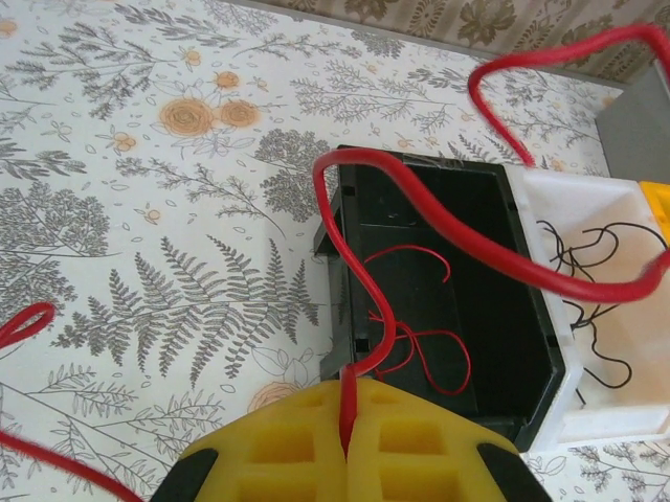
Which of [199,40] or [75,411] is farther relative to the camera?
[199,40]

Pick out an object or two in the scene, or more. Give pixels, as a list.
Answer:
- thick red cable (356, 263)

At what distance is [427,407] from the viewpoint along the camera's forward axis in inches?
2.96

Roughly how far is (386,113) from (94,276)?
0.28 meters

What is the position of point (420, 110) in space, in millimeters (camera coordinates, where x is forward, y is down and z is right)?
(402, -140, 81)

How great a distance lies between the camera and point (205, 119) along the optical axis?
12.94 inches

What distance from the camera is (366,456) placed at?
6.1 centimetres

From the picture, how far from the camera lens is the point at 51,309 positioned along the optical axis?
23.8 cm

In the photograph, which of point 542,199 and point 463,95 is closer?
point 542,199

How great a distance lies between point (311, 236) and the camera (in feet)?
1.00

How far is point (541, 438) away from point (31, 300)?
313mm

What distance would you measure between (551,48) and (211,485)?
24.01 inches

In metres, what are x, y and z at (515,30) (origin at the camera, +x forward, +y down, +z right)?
(0.487, -0.267, 0.213)

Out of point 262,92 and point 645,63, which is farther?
point 645,63

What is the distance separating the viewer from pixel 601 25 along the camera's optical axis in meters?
0.49

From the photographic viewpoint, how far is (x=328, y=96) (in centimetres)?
37.6

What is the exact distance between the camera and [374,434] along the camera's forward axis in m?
0.07

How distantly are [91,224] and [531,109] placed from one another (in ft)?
1.45
